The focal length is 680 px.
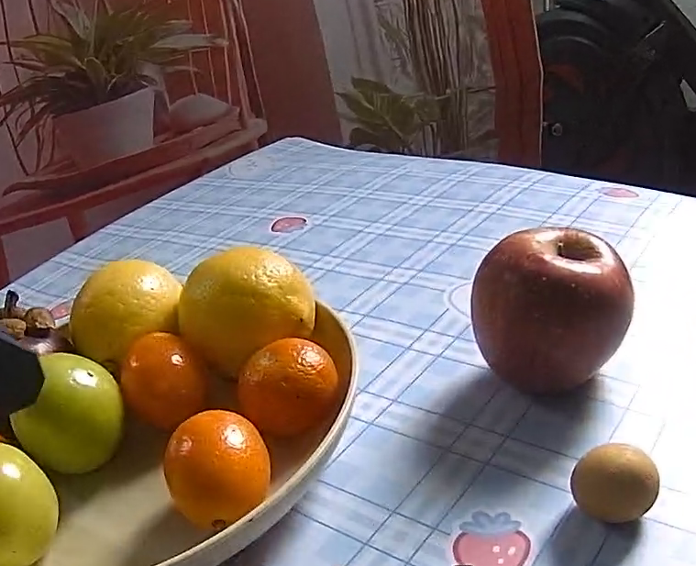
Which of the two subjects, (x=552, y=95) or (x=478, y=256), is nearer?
(x=478, y=256)

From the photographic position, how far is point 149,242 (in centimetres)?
48.6

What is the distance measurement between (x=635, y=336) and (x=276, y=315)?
0.154 meters

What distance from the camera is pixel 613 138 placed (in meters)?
1.169

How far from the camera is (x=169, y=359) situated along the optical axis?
0.259 m

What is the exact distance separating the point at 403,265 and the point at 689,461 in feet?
0.651

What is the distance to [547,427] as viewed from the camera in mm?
245

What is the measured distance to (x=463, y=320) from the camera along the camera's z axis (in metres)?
0.319

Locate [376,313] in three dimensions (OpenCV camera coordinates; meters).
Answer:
(0.014, 0.015, 0.340)

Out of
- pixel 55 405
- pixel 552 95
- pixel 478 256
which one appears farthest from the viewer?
pixel 552 95

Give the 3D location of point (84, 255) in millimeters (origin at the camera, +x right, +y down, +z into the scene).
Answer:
(-194, -25, 494)

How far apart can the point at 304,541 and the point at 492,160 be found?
1.055 m

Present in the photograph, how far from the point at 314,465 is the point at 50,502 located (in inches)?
3.68

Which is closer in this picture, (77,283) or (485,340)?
(485,340)

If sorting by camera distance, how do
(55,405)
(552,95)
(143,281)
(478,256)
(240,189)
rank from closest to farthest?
(55,405)
(143,281)
(478,256)
(240,189)
(552,95)

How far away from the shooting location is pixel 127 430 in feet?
0.881

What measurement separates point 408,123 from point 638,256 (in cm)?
77.9

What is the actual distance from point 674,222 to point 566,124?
909 millimetres

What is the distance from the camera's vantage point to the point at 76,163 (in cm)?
88.3

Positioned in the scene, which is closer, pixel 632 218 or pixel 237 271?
pixel 237 271

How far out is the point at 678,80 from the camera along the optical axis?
101.9 centimetres

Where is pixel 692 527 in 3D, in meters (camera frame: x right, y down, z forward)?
(0.109, 0.072, 0.189)

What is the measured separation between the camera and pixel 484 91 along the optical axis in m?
1.133
